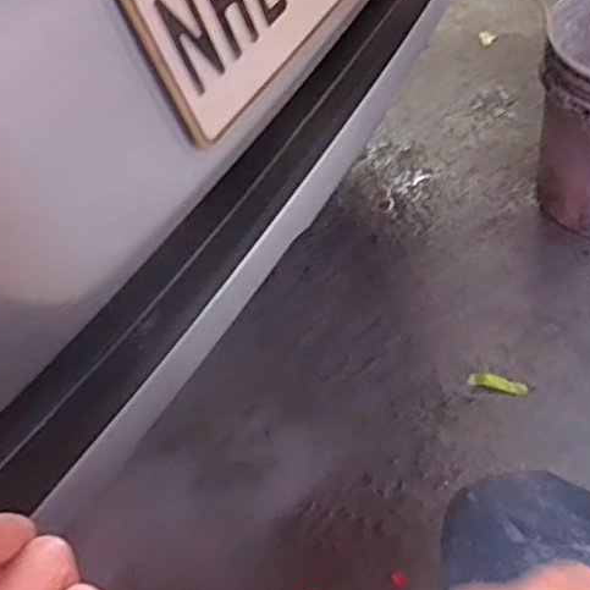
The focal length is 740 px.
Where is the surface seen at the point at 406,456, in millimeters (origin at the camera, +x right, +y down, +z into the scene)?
(153, 220, 999)

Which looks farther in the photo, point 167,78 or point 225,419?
point 225,419

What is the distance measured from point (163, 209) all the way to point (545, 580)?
346 millimetres

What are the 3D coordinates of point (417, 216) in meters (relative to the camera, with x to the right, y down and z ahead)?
(0.217, -0.138, 1.283)

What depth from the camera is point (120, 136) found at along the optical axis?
0.505m

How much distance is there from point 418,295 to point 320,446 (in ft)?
1.040

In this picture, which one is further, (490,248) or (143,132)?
(490,248)

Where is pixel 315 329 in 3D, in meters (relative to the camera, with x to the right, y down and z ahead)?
(0.035, 0.053, 1.148)

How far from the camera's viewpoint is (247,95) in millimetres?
556

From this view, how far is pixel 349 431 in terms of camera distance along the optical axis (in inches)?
40.67

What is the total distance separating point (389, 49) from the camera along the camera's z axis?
0.763 metres

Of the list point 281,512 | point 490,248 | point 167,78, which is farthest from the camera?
point 490,248

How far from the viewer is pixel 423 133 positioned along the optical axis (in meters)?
1.418

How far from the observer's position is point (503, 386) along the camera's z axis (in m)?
1.050

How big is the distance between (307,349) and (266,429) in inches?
5.33

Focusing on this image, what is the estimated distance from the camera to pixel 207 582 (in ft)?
3.175

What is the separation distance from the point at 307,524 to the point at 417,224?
55.8 centimetres

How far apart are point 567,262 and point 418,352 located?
29.6cm

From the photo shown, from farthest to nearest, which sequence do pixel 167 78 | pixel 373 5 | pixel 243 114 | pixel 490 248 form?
pixel 490 248 > pixel 373 5 > pixel 243 114 > pixel 167 78

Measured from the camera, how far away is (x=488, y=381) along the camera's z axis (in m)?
1.059

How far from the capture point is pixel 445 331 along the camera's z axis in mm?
1135

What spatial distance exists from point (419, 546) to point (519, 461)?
18.3 cm

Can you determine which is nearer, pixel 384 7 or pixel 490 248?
pixel 384 7
